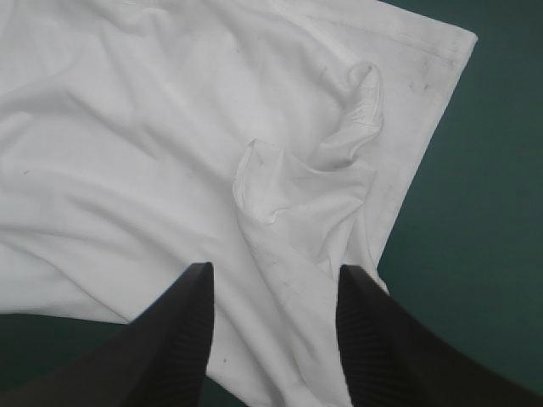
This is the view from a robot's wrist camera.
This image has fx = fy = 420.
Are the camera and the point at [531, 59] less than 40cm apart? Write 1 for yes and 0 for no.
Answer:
1
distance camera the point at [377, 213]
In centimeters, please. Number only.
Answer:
29
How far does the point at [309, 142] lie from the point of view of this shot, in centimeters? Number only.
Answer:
30
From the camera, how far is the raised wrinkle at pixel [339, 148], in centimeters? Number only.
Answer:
27
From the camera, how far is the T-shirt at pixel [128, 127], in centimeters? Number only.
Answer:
33
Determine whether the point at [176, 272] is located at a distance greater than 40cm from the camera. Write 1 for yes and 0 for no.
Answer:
0
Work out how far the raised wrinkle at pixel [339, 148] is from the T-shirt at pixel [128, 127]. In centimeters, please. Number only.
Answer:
17
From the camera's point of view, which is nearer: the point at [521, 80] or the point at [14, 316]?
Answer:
point at [521, 80]
